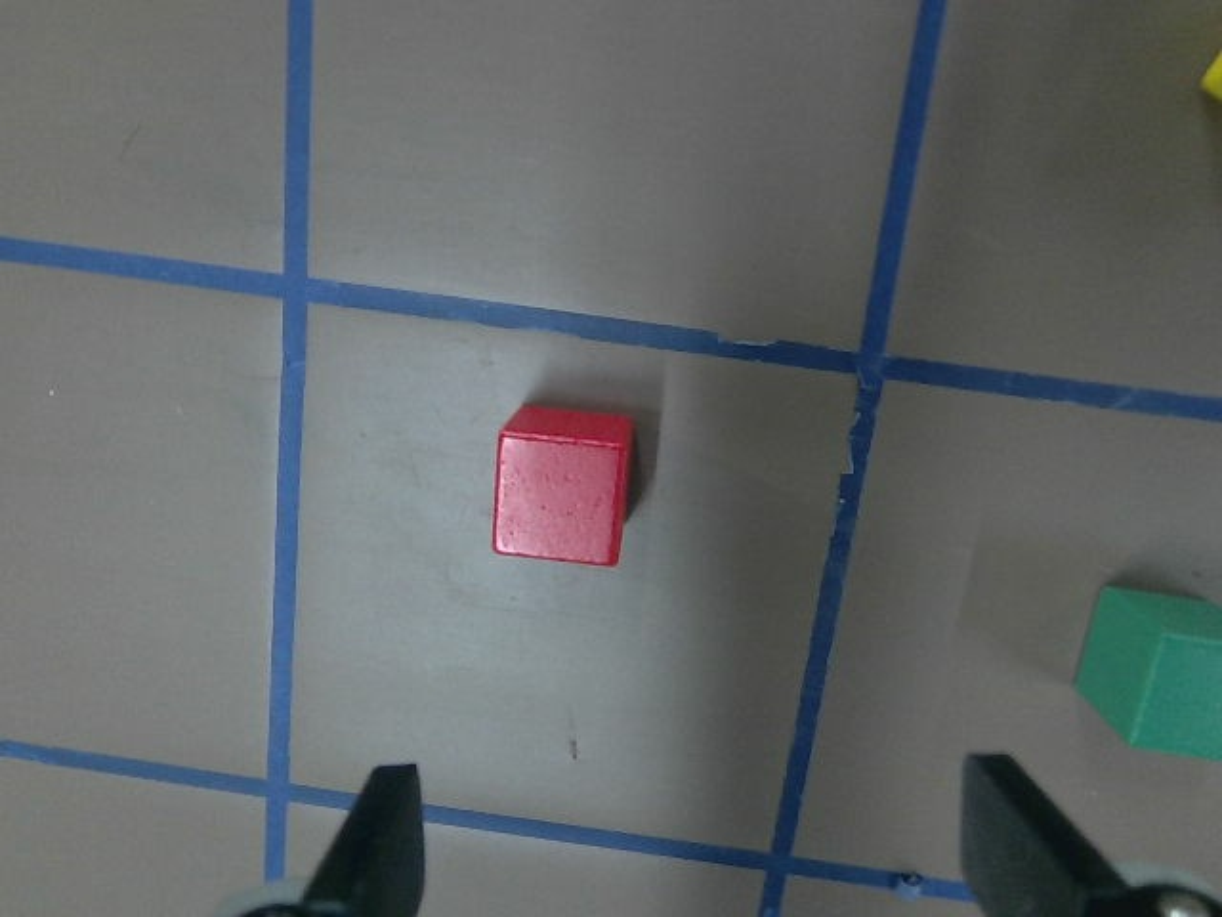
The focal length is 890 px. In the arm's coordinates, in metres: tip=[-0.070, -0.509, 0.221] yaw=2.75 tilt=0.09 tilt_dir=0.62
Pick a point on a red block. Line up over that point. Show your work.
Red block: pixel (562, 459)
Going straight down, the gripper lands at: (674, 496)
Gap right in the picture ≈ -0.042 m
Gap up in the picture ≈ 0.027 m
Picture right, in the arm's axes = (cos(yaw), sin(yaw)) = (cos(2.75), sin(2.75)) = (-0.924, 0.382)
Picture up, in the arm's axes = (-sin(yaw), cos(yaw)) = (-0.382, -0.924)
Move = gap right × picture right + gap up × picture up = -0.042 × (-0.924, 0.382) + 0.027 × (-0.382, -0.924) = (0.028, -0.041) m
New position = tip + move = (-0.070, -0.509) + (0.028, -0.041) = (-0.042, -0.550) m
Distance to move = √(0.028² + (-0.041)²) = 0.050 m
Lined up before moving (within 0.02 m)? 0.050 ≥ 0.02, so no
